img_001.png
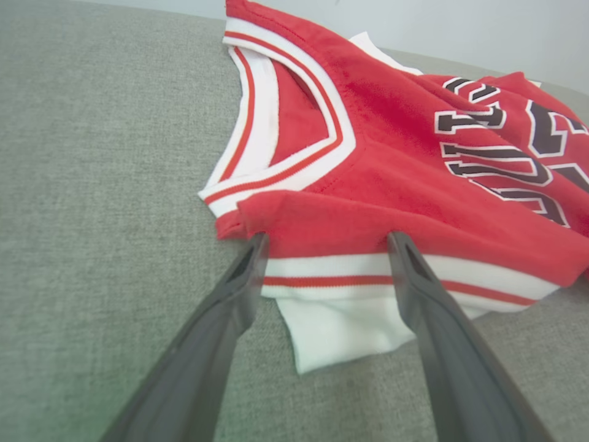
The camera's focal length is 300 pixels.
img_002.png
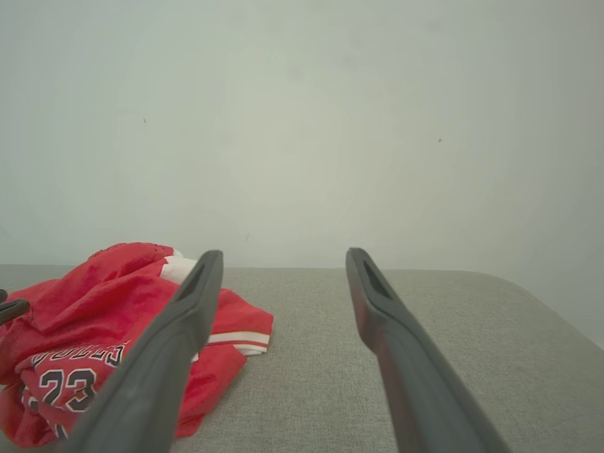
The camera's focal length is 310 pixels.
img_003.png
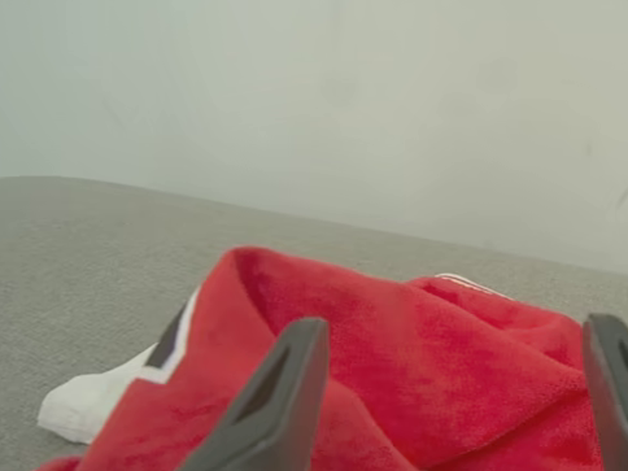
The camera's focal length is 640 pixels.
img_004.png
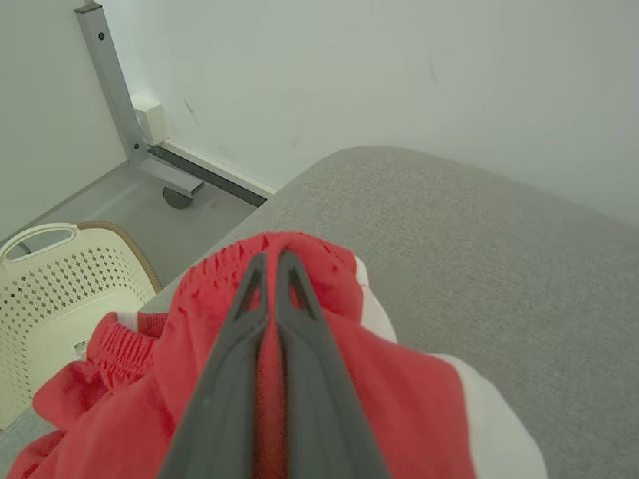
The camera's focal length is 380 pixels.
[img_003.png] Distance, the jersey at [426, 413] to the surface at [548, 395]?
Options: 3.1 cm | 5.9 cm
3.1 cm
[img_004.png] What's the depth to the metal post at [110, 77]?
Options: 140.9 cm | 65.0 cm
65.0 cm
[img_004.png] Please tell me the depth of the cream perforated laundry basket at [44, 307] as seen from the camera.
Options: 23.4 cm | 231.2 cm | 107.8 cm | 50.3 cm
50.3 cm
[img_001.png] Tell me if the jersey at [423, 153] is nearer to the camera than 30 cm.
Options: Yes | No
Yes
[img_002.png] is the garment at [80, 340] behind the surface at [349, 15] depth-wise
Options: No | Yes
No
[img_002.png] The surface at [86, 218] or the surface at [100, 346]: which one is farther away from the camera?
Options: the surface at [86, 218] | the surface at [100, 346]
the surface at [86, 218]
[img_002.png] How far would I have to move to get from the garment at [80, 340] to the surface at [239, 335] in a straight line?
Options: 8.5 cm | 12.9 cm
12.9 cm
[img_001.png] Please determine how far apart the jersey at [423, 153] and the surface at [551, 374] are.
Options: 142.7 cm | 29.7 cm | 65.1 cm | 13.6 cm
13.6 cm
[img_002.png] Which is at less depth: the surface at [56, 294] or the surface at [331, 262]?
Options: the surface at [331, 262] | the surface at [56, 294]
the surface at [56, 294]
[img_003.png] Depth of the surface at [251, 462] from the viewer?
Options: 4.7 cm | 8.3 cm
8.3 cm
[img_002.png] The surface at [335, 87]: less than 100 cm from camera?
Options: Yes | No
Yes
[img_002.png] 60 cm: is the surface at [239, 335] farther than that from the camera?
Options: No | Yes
No
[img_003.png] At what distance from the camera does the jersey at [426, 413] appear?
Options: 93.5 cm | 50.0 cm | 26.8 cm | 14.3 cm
14.3 cm
